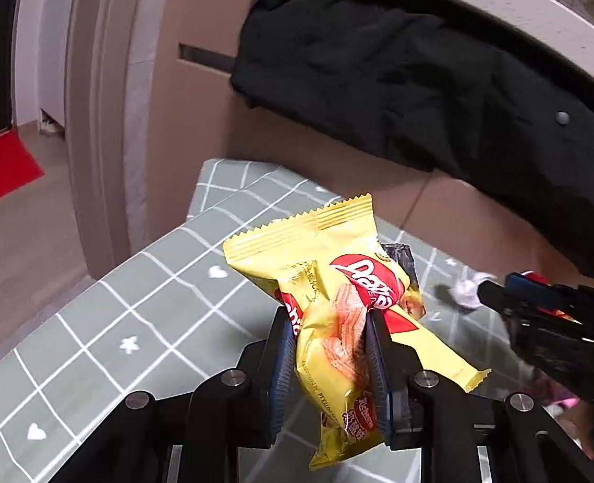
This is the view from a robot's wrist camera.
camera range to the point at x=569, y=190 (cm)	23
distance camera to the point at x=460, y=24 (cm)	24
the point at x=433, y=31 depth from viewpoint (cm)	26
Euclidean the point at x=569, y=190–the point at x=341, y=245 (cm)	28
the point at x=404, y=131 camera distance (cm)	32
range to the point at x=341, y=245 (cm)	13
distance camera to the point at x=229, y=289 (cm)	26
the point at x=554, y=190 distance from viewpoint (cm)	25
